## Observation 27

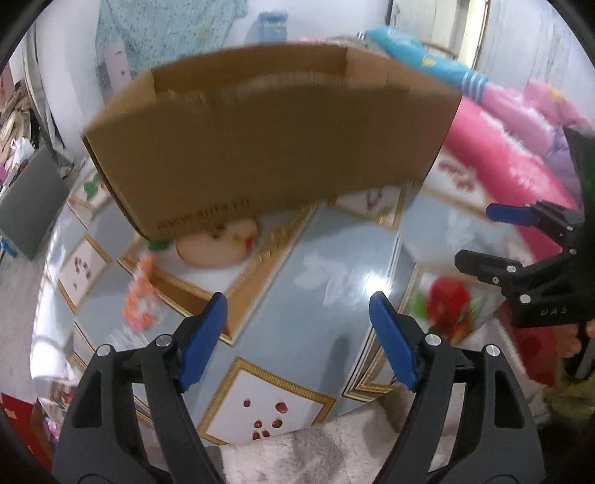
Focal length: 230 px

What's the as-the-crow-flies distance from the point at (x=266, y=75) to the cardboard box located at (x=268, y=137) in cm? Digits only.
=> 22.0
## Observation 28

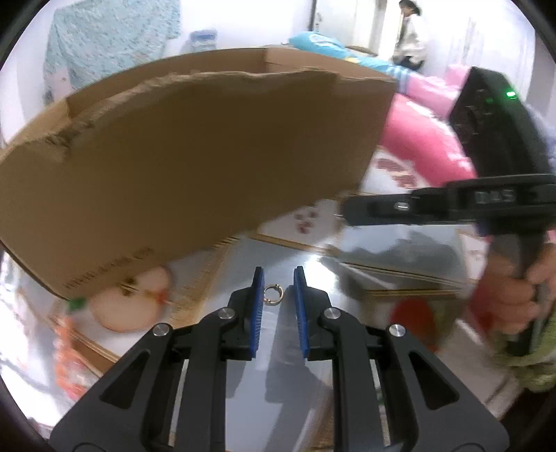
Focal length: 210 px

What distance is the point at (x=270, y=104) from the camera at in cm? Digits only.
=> 9.2
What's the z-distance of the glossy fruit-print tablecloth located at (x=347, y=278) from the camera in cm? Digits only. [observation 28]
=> 13.7
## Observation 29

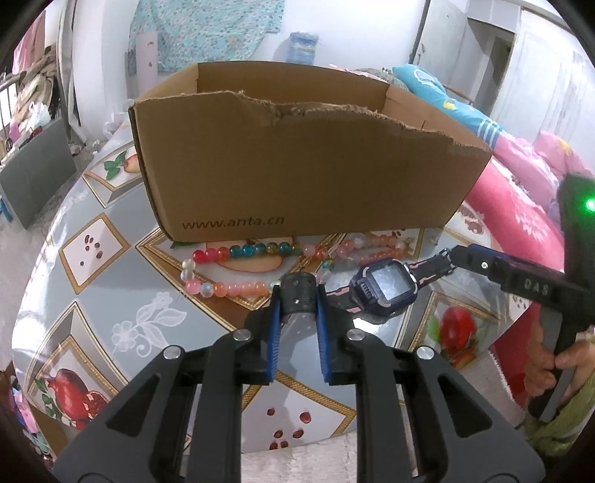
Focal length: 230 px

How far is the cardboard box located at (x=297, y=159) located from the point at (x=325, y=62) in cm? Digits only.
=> 223.8
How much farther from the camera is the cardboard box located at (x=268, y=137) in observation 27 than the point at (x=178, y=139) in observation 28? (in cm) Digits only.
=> 5.2
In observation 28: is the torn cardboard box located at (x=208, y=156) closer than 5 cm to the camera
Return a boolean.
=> false
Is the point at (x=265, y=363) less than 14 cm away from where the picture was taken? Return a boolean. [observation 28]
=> true
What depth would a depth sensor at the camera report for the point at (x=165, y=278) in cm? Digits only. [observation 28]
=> 12.4
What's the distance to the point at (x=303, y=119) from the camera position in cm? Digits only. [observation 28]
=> 10.9
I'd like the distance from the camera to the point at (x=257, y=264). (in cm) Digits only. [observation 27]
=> 16.4
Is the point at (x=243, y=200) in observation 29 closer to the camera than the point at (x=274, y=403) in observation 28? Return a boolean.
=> false
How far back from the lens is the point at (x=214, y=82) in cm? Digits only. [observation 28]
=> 7.0
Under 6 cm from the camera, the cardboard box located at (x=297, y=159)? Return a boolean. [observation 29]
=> false
